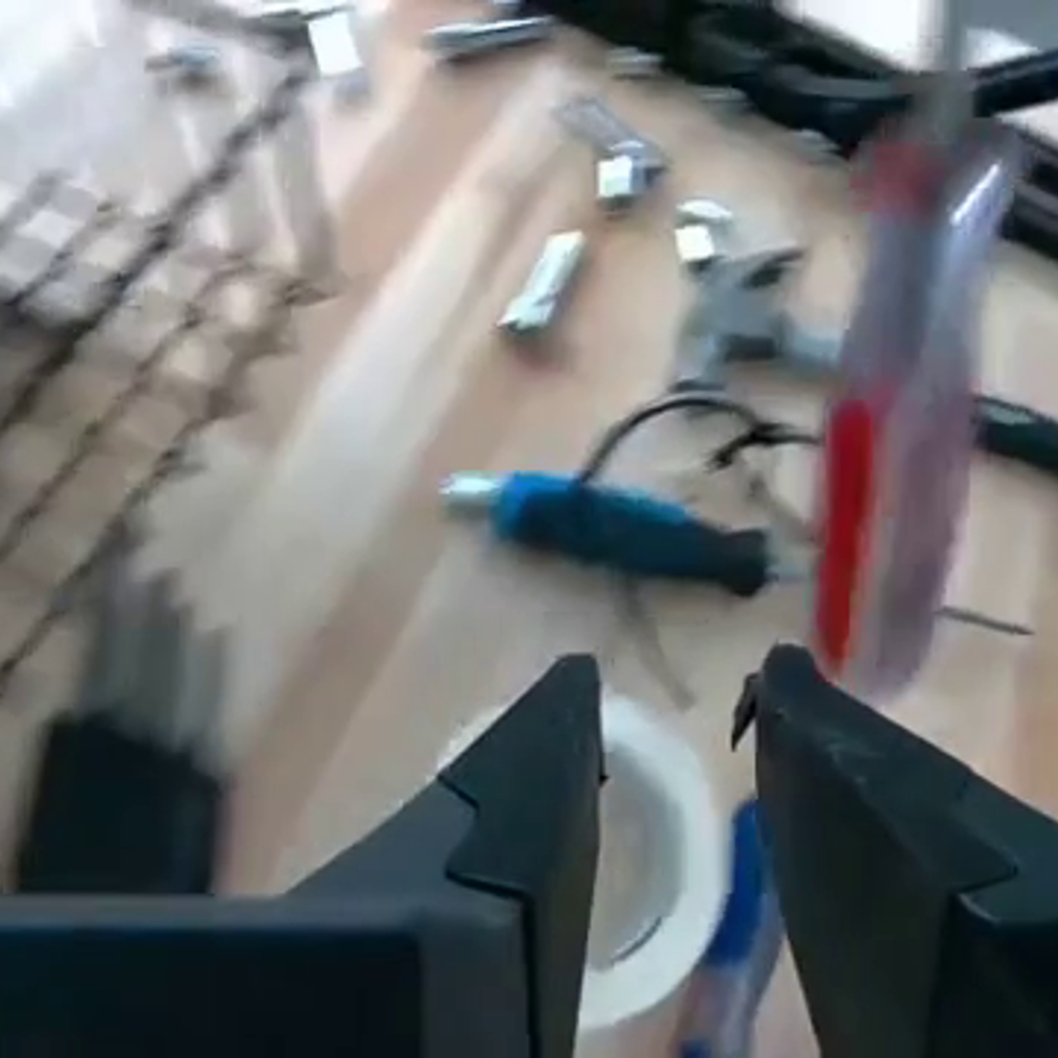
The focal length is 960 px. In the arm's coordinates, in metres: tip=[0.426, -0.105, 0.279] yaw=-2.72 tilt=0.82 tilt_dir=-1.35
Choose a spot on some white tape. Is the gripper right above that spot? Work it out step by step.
White tape: pixel (659, 865)
Going straight down, the gripper lands at: (472, 910)
Gap right in the picture: about 0.073 m
Gap up in the picture: about 0.018 m
Picture right, in the arm's axes = (cos(yaw), sin(yaw)) = (cos(-2.72), sin(-2.72)) = (-0.912, -0.409)
Picture up, in the arm's axes = (-sin(yaw), cos(yaw)) = (0.409, -0.912)
Move = gap right * picture right + gap up * picture up = 0.073 * (-0.912, -0.409) + 0.018 * (0.409, -0.912) = (-0.059, -0.046) m
New position = tip + move = (0.426, -0.105) + (-0.059, -0.046) = (0.367, -0.151) m
Distance to move = sqrt((-0.059)^2 + (-0.046)^2) = 0.075 m
Lined up (within 0.02 m)? 0.075 >= 0.02, so no
